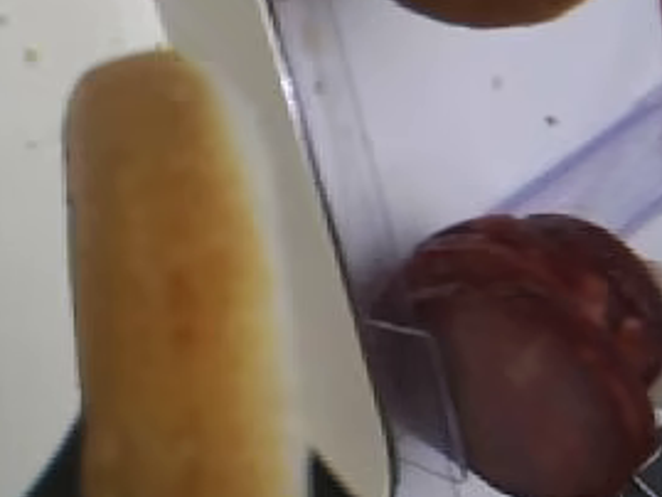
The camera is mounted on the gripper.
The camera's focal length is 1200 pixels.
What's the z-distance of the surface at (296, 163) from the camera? around 24.8 centimeters
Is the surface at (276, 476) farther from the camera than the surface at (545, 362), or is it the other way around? the surface at (545, 362)
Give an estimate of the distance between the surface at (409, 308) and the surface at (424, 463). around 3.8 centimeters
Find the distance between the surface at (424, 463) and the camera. around 28.4 centimeters
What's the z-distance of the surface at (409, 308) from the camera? around 27.2 centimeters
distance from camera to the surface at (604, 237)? around 27.9 centimeters
